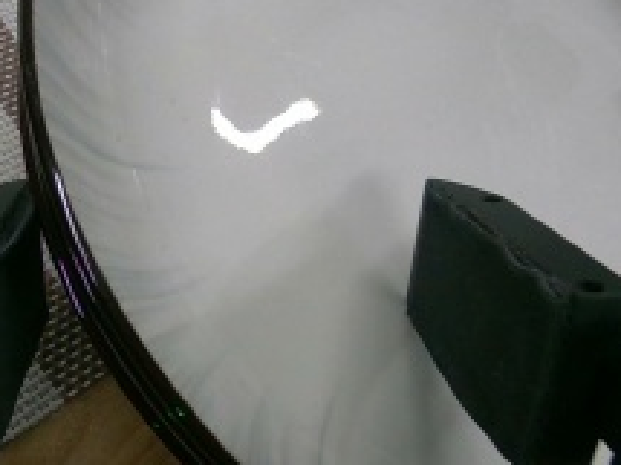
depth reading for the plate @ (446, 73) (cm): 16
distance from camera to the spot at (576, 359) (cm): 8
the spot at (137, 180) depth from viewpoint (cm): 10
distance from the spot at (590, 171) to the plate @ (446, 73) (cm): 4
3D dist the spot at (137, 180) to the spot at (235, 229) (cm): 2
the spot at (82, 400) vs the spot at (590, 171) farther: spot at (590, 171)
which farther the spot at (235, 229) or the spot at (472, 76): spot at (472, 76)
